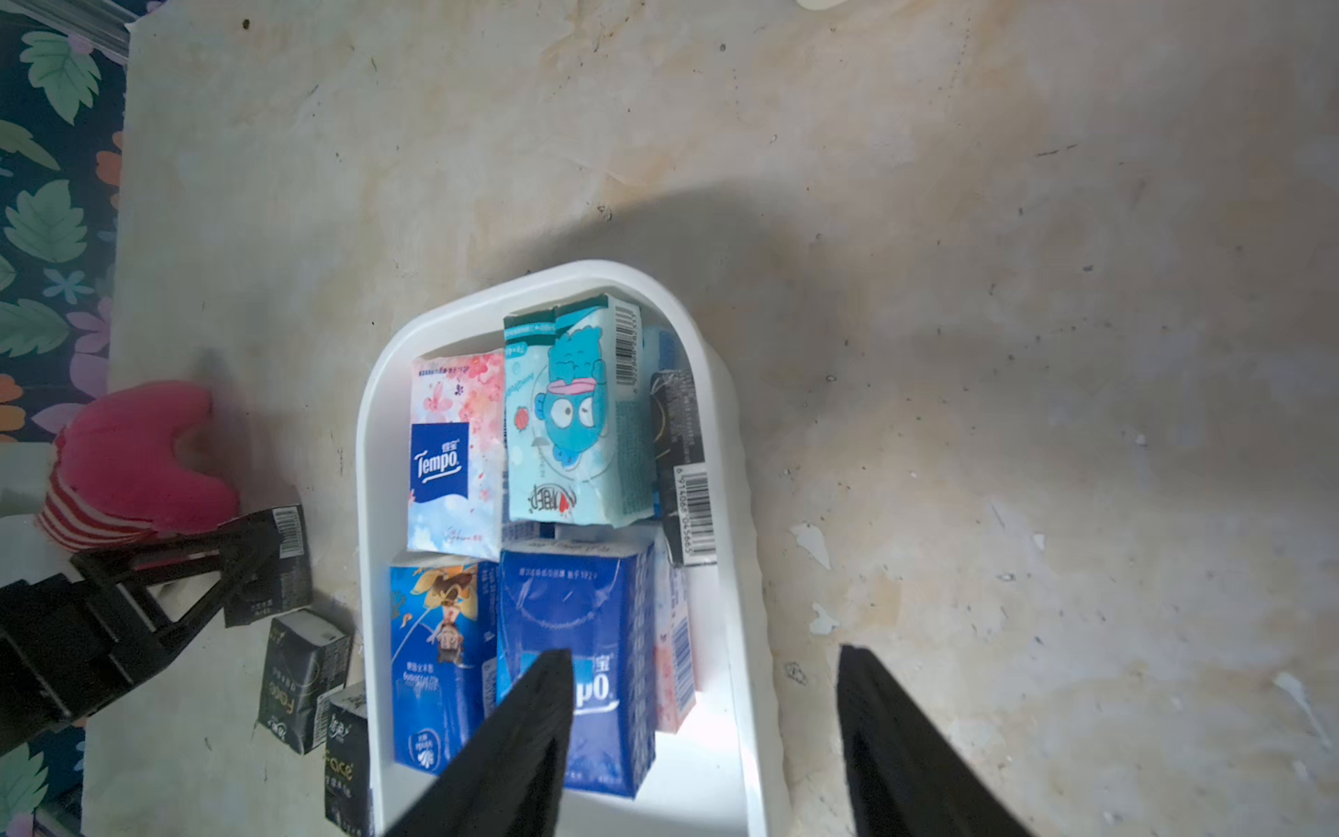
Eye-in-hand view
If both were identical tools, which would look larger to this wrist camera, the black packet at 309,649 or the blue packet at 443,600? The blue packet.
Sliding the camera sideways to centre the blue packet at 443,600, which way should it move, right or left? Left.
If the black packet at 309,649 were pushed sideways toward the image's middle, would it go right or left? Right.
Comparing closeness to the camera, which of these claims is accurate: the blue packet at 443,600 is nearer or the black packet at 309,649 is nearer? The blue packet is nearer.
